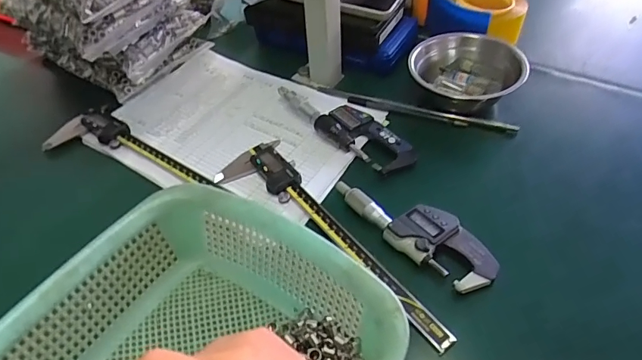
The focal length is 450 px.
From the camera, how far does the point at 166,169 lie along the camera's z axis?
0.49m

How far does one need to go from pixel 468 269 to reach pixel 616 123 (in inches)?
9.89

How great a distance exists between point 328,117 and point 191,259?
21.5 cm

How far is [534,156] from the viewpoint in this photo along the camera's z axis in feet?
1.60

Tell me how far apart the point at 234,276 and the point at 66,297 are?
0.12m

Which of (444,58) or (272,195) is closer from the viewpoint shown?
(272,195)

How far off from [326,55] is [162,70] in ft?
0.73

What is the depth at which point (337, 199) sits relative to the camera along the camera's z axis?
0.45 m

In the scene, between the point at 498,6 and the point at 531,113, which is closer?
the point at 531,113

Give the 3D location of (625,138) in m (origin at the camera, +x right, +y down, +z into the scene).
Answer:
(0.316, -0.043, 0.469)

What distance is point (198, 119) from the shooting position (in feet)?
1.77

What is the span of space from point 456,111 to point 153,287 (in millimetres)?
386

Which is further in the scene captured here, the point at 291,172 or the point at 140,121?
the point at 140,121

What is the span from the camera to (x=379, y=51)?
0.56m

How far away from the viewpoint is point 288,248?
1.098ft

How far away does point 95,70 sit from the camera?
57.8 centimetres

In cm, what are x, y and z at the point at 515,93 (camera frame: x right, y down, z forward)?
(22.3, -9.9, 51.7)

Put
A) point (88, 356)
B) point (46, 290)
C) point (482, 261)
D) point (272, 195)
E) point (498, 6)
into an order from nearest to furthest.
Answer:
point (46, 290) → point (88, 356) → point (482, 261) → point (272, 195) → point (498, 6)

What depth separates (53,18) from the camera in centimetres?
52.5

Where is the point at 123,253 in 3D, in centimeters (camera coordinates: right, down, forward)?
(-14.7, 5.5, 33.5)

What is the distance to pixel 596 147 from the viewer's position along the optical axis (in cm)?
47.4

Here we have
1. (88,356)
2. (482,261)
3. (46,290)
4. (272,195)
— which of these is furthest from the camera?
(272,195)

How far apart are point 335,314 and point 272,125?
25.7 cm
